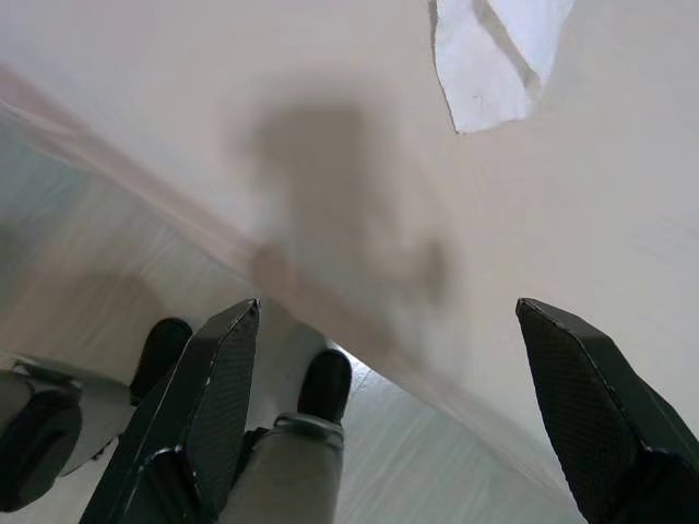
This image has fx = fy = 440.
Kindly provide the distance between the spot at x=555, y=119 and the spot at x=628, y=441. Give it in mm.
209 mm

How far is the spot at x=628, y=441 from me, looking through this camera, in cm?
6.7 cm

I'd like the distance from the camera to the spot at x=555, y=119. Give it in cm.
23.7 cm

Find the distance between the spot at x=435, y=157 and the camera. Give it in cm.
23.1 cm

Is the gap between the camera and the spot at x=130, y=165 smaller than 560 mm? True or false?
True

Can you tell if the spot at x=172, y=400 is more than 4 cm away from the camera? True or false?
True

